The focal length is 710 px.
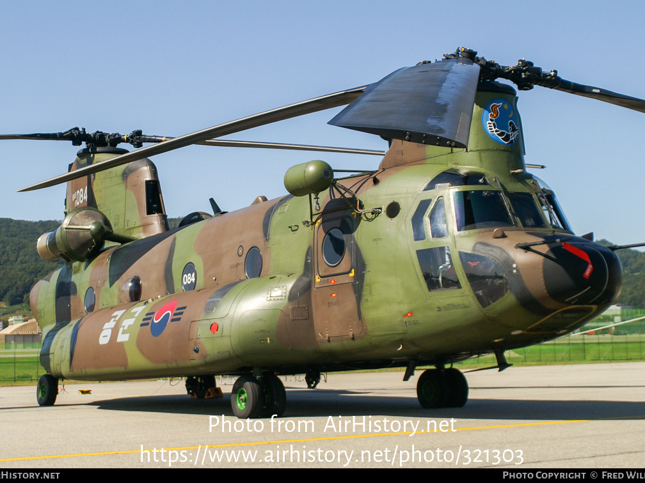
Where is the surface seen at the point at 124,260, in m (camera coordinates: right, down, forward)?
(-4.66, 0.44, 16.66)

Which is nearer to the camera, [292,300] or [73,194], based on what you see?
[292,300]

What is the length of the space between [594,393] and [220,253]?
935 cm

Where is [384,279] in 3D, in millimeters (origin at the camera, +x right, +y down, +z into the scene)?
(956, 583, 10792)

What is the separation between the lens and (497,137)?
1108cm

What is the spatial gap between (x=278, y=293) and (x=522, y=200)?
4.17 meters

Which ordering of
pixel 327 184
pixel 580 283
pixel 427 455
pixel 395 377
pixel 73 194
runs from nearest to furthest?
pixel 427 455, pixel 580 283, pixel 327 184, pixel 73 194, pixel 395 377

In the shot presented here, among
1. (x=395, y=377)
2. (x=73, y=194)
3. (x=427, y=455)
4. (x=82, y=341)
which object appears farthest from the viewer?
(x=395, y=377)

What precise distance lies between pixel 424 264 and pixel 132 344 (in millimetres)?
6499

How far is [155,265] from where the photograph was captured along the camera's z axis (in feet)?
50.9

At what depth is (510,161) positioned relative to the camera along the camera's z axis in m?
11.1

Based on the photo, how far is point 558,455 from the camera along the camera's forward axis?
7.46 meters

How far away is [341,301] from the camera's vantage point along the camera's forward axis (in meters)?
11.3

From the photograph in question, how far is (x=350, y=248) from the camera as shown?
446 inches

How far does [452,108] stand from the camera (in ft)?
24.4

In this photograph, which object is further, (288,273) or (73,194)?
(73,194)

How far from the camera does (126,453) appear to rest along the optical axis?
28.0 ft

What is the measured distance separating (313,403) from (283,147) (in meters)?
5.80

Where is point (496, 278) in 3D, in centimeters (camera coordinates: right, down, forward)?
(240, 51, 969)

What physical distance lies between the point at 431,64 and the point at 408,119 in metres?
2.55

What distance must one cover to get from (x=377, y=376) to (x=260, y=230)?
57.2 ft

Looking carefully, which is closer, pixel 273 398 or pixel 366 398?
pixel 273 398

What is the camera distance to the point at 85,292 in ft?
57.3
